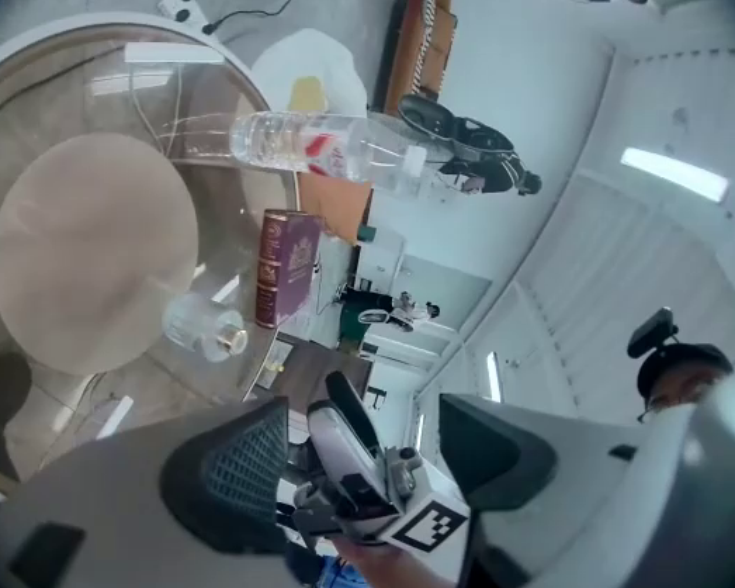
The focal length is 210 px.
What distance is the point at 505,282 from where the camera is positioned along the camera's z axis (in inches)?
131.97

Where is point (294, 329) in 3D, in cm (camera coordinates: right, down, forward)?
(-65.2, 32.2, 182.0)

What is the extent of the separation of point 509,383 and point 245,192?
359.1 cm

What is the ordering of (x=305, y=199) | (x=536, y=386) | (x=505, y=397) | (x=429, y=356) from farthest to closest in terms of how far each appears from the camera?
1. (x=429, y=356)
2. (x=505, y=397)
3. (x=536, y=386)
4. (x=305, y=199)

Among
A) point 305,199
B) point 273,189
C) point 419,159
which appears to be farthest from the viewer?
point 305,199

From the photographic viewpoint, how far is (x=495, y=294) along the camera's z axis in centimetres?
355.7

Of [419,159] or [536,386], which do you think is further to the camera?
[536,386]

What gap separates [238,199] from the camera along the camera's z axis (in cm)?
43.6

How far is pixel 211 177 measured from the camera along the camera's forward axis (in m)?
0.413

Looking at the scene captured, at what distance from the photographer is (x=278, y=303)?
394mm

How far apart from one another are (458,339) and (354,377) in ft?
12.479

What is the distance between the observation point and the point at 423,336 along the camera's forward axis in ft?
15.730

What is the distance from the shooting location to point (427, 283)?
3812 millimetres

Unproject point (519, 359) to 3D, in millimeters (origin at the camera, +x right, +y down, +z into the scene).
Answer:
(2187, 951, 2610)

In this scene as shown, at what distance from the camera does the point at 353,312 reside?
3.752m

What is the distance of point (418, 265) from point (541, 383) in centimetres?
256.5

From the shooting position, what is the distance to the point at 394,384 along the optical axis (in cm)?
589.9

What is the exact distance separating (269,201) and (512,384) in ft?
11.459

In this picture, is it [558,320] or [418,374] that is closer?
[558,320]

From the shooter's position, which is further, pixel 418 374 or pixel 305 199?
pixel 418 374

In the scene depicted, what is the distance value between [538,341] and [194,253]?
3162mm

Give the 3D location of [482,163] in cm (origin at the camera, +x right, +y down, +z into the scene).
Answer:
(87.1, -98.1, 133.0)

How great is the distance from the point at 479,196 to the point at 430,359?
4.049 meters
